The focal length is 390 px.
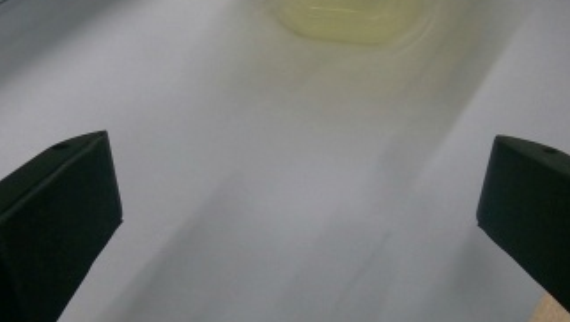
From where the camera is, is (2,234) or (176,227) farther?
(176,227)

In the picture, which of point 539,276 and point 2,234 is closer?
point 2,234

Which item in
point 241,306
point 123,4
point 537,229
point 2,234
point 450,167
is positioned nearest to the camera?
point 2,234

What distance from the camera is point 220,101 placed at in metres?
0.148

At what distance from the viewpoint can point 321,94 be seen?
0.491 ft

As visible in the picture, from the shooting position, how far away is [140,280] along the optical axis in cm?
11.6

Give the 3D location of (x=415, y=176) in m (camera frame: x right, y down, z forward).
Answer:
(0.045, 0.005, 0.134)

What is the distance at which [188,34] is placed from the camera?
164mm

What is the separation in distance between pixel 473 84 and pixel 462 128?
0.074ft

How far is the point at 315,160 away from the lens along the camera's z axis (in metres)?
0.136

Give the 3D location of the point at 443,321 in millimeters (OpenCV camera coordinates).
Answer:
(45, 46, 112)

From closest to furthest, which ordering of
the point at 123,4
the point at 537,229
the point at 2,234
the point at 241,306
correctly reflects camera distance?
1. the point at 2,234
2. the point at 537,229
3. the point at 241,306
4. the point at 123,4

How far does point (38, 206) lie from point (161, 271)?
0.196 feet

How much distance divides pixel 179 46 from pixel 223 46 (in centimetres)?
1.9

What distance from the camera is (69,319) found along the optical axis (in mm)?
111

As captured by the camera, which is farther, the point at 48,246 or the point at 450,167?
the point at 450,167

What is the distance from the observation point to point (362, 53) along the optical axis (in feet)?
0.524

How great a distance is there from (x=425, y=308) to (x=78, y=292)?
0.340 feet

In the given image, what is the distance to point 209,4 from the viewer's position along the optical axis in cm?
17.2

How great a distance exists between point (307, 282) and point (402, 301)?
2.8 centimetres

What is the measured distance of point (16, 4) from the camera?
0.171 meters

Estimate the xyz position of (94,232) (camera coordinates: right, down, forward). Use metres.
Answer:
(-0.040, 0.015, 0.080)

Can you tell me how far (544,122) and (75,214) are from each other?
15.7cm
